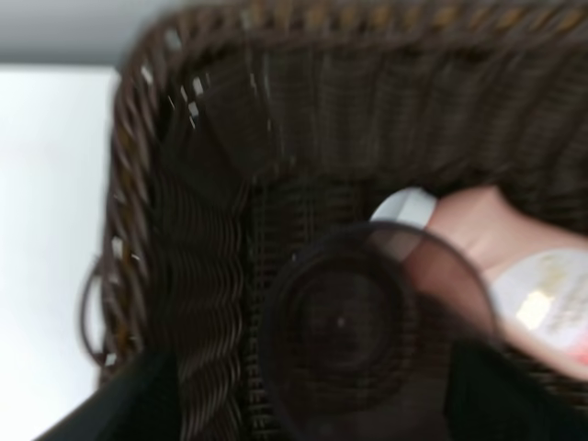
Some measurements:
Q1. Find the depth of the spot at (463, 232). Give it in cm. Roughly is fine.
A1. 23 centimetres.

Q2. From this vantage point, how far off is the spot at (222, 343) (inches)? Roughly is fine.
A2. 9 inches.

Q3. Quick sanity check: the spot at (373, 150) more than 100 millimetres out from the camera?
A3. Yes.

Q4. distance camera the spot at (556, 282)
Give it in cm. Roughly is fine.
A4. 22 centimetres.

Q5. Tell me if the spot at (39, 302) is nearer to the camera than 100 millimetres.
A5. No.

